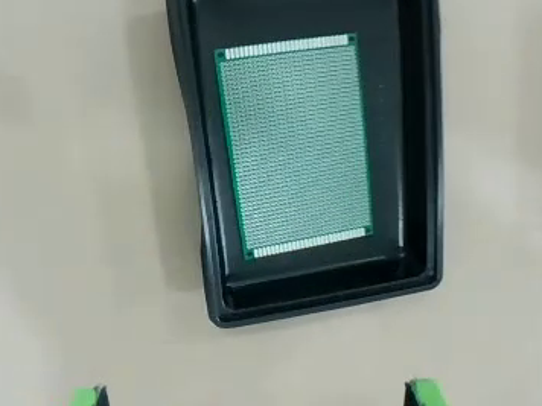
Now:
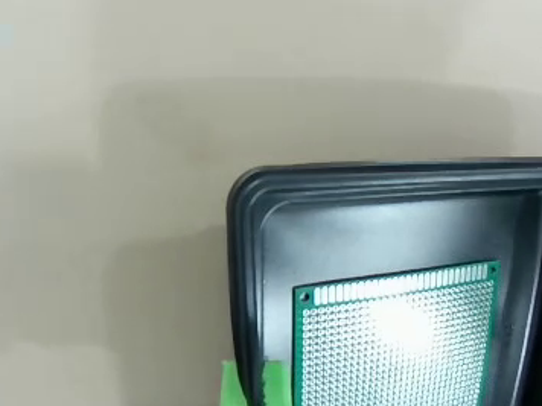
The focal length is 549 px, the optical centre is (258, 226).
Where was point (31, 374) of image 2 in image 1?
[11, 117]
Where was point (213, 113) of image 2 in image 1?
out of view
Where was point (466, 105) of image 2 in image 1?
out of view
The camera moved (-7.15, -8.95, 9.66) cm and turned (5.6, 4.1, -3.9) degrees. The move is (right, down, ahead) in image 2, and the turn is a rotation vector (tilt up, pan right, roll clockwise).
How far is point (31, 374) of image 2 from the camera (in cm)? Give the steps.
In image 1: (11, 117)
Lens distortion: too large to triangulate
Estimated depth: about 16.4 cm
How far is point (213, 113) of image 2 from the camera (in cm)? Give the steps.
In image 1: out of view, so can't triangulate
Estimated depth: about 16.0 cm
